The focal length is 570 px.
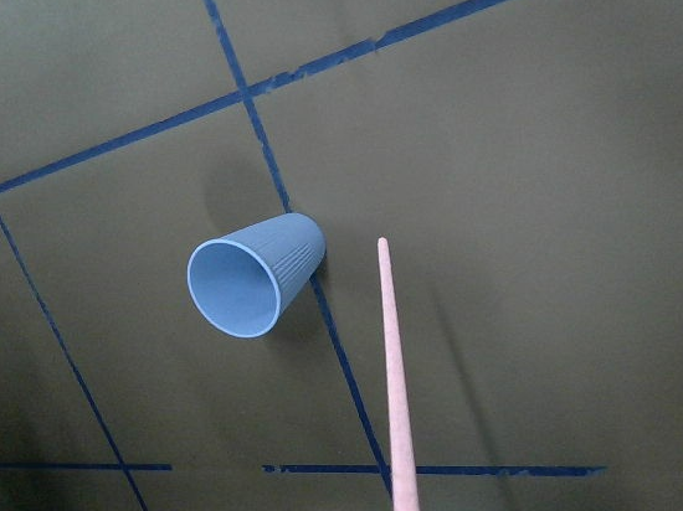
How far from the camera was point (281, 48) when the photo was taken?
465 millimetres

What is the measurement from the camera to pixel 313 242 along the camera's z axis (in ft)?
1.618

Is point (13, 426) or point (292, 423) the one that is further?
point (13, 426)

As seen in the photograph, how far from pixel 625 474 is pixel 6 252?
720mm

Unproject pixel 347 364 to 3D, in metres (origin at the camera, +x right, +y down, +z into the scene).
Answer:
(0.005, 0.106, 0.558)

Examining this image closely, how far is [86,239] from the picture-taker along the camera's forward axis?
2.134 ft

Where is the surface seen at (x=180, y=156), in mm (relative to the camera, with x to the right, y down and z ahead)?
(-153, -94, 550)

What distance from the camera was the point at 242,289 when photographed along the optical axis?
0.491 metres

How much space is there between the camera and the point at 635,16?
13.97 inches

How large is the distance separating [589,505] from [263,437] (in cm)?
33.9

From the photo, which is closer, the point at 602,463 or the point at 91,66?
the point at 602,463

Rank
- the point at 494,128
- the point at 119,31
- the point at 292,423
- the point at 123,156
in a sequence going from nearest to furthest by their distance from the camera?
the point at 494,128
the point at 119,31
the point at 123,156
the point at 292,423

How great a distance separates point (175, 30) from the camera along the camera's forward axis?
1.641 feet

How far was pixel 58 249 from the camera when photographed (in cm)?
67.7

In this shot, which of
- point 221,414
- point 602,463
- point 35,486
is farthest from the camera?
point 35,486

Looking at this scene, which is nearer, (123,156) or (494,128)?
(494,128)

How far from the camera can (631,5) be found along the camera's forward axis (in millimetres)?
353

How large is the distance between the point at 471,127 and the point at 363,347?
0.231 metres

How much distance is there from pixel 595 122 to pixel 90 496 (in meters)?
0.845

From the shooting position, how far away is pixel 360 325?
53.4 cm

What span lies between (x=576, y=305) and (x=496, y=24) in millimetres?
218

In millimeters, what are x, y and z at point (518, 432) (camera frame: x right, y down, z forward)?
(156, 156, 504)

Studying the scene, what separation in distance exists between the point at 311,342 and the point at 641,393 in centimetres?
29.3
